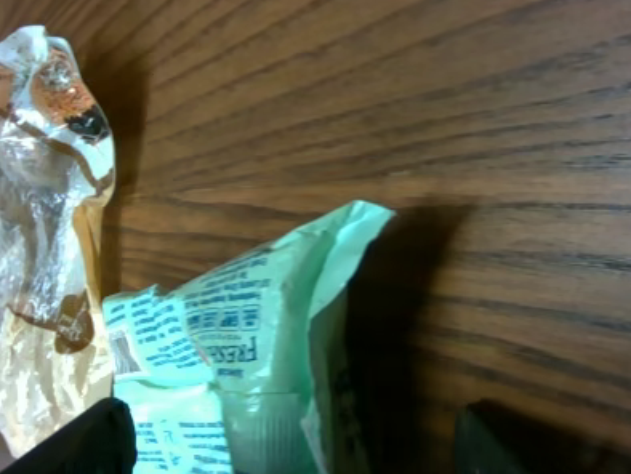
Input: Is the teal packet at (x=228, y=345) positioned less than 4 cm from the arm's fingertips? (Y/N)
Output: Y
